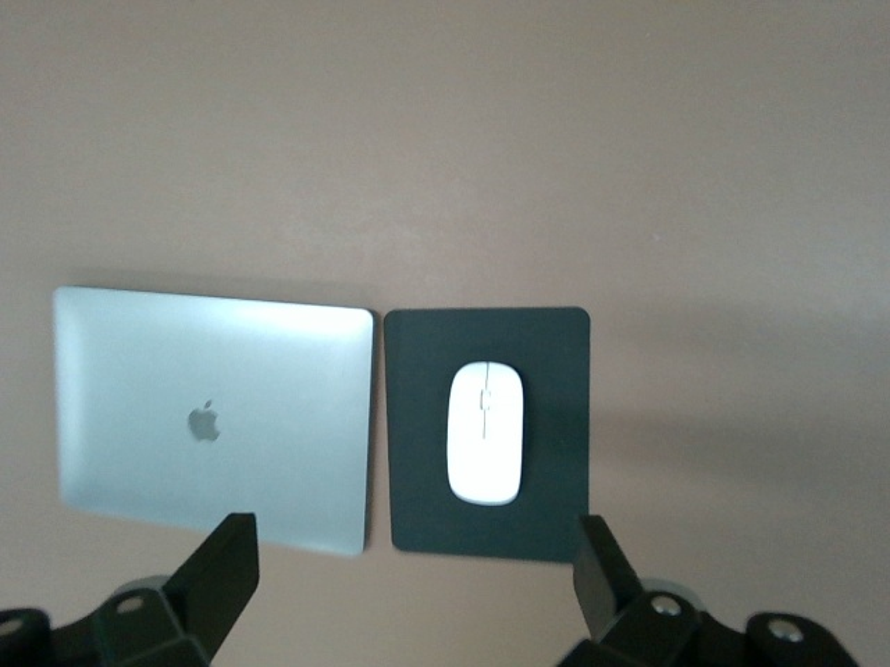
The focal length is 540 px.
Operator: does the gripper need to shift left to line up with the closed silver laptop located at (209, 417)
Robot: Yes
Operator: Camera-to-closed silver laptop located at (209, 417) range (centimetres)?
Robot: 47.1
